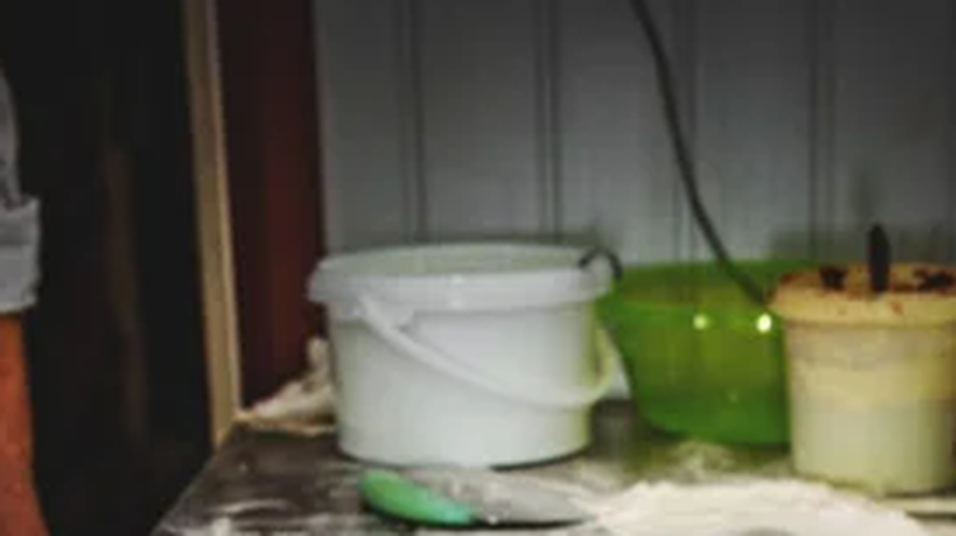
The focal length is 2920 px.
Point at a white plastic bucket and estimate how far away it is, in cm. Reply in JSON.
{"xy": [463, 352], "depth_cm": 198.3}
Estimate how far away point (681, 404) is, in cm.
207.0
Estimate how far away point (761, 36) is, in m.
2.102
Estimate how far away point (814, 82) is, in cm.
209.7
